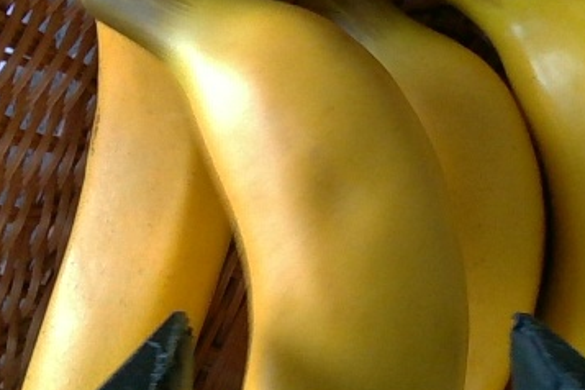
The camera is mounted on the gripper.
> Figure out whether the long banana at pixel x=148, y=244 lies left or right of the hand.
left
